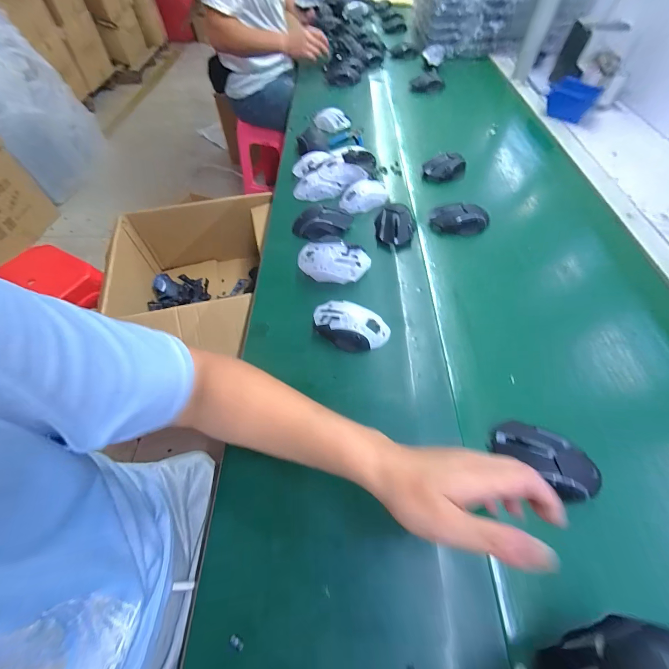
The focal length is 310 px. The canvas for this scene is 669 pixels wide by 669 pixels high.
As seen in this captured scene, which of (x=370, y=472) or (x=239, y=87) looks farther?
(x=239, y=87)

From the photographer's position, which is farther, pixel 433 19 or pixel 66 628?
pixel 433 19

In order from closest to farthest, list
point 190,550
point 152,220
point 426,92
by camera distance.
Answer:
1. point 190,550
2. point 152,220
3. point 426,92

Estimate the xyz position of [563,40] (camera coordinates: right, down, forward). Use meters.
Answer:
(0.764, -0.983, 1.020)

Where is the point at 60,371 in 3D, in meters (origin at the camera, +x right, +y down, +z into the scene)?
(-0.176, 0.024, 0.196)

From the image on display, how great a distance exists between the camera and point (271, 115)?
1220 mm

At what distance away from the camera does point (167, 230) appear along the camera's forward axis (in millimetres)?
833

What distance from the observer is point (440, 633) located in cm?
28.3

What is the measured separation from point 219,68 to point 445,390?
149.7cm

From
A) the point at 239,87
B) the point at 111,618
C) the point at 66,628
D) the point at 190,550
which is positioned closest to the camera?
the point at 66,628

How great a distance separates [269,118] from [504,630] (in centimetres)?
155.2

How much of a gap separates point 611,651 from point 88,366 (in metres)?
0.445

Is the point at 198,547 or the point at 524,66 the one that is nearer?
the point at 198,547

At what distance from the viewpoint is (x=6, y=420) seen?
0.175 m

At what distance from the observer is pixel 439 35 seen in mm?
1026

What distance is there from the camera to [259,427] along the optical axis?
1.008ft

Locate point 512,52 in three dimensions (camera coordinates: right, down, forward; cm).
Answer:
(60.2, -95.4, 103.3)

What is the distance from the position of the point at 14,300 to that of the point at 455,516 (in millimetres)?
332

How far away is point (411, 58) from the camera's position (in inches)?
42.55

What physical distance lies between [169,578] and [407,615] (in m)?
0.257

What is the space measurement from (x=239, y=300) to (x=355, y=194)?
31.7cm

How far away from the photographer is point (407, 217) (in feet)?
1.883

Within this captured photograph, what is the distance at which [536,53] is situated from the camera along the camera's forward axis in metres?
1.020
